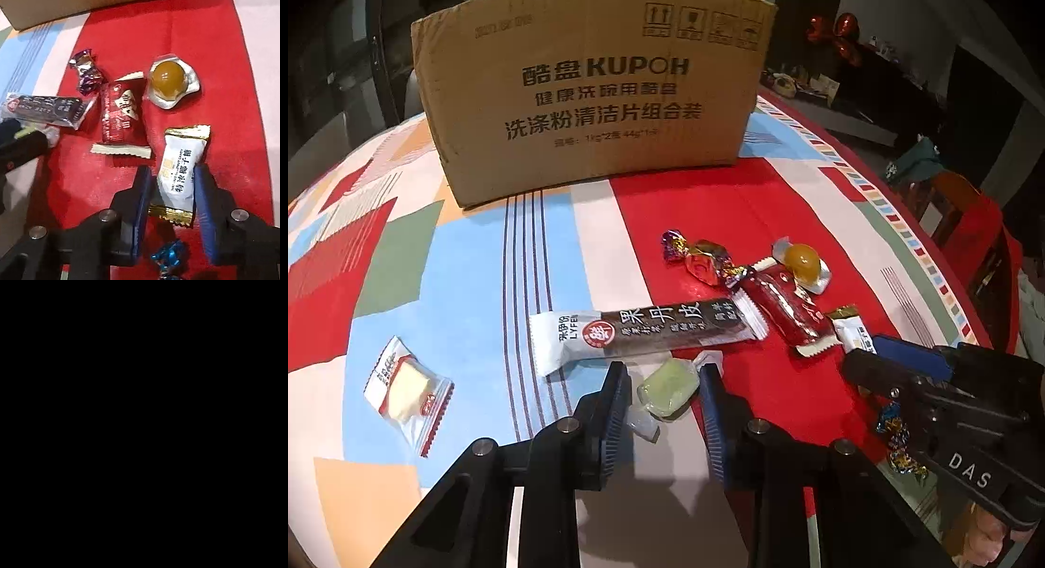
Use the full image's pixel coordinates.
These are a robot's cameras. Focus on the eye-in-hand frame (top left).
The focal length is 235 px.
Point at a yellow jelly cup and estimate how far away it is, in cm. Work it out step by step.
Pixel: (168, 78)
Opposite edges: (146, 95), (191, 66)
Apparent size = sqrt((191 - 146)**2 + (95 - 66)**2) = 54 px
True size ~ 3.7 cm
Distance = focal length * true size / apparent size = 235 * 3.7 / 54 = 16.1 cm
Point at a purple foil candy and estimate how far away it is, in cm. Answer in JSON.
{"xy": [88, 74], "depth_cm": 16.2}
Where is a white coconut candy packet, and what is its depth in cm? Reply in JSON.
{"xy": [181, 169], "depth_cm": 12.2}
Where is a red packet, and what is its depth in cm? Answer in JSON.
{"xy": [121, 118], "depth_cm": 13.6}
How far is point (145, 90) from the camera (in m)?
0.167
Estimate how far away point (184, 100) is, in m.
0.157
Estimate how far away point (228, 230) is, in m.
0.074
